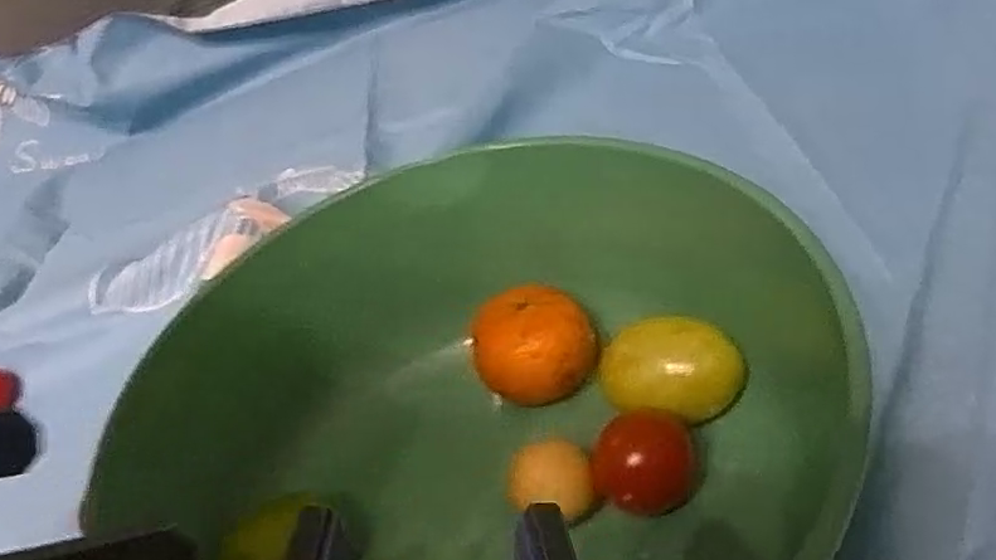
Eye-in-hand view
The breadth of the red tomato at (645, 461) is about 0.030 meters.
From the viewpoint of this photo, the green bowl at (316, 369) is 0.278 meters away.
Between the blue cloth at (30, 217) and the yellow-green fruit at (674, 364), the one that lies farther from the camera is the blue cloth.
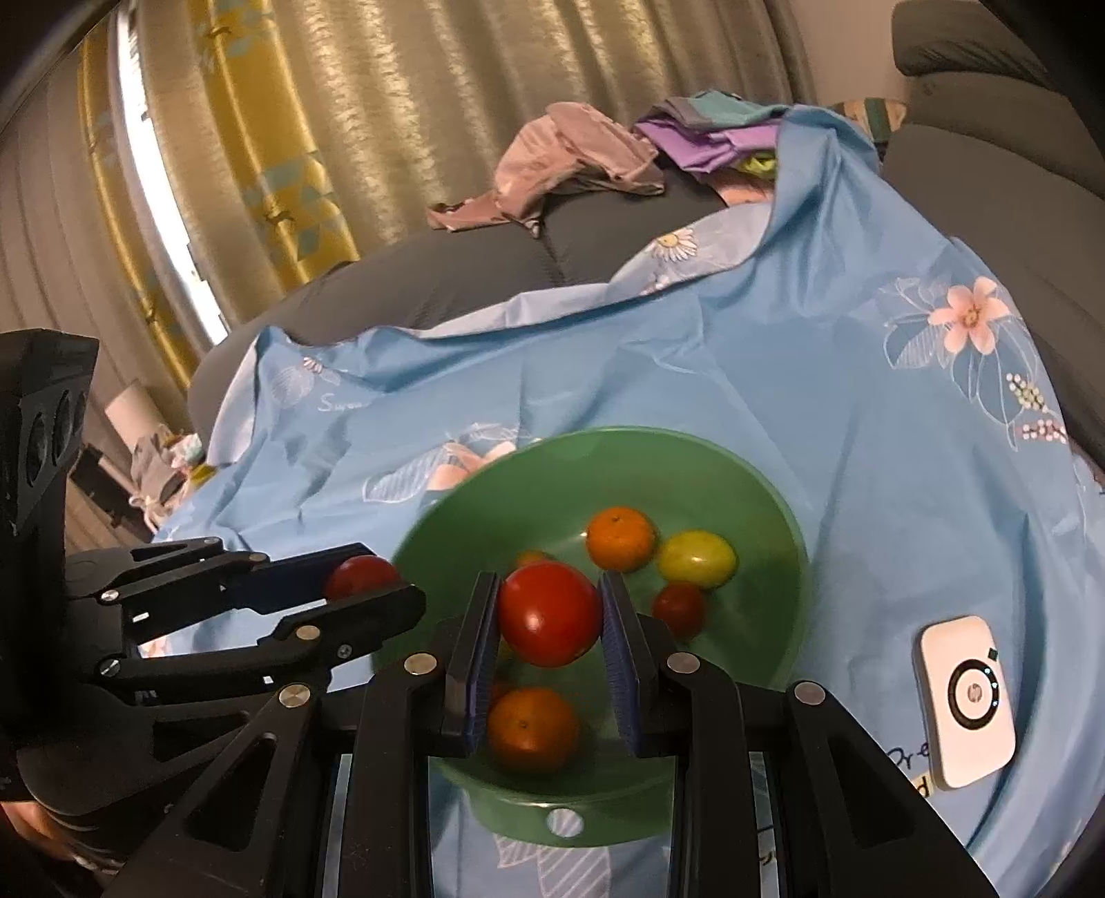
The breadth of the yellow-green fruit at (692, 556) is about 0.030 meters.
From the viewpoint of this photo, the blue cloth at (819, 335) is 0.413 meters away.
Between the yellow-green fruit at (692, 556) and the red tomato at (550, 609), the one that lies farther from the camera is the yellow-green fruit.
